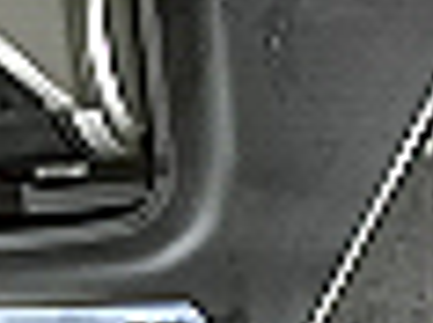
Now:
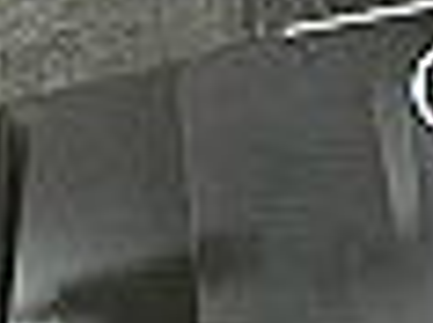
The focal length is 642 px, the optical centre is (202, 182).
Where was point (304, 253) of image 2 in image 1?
out of view
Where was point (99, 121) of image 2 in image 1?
out of view
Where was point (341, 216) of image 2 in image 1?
out of view
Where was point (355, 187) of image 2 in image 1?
out of view
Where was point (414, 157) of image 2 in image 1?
out of view
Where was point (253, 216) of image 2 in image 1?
out of view
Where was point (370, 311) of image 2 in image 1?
out of view
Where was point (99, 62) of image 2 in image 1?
out of view
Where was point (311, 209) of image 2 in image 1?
out of view
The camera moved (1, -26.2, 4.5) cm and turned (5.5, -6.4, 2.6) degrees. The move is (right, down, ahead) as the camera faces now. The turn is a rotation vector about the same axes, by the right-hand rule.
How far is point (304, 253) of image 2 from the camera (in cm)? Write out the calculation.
Same point in image 1: out of view, so can't triangulate
Depth by eye ≈ 37.3 cm
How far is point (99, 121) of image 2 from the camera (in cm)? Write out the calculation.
Same point in image 1: out of view, so can't triangulate
Depth by eye ≈ 49.7 cm
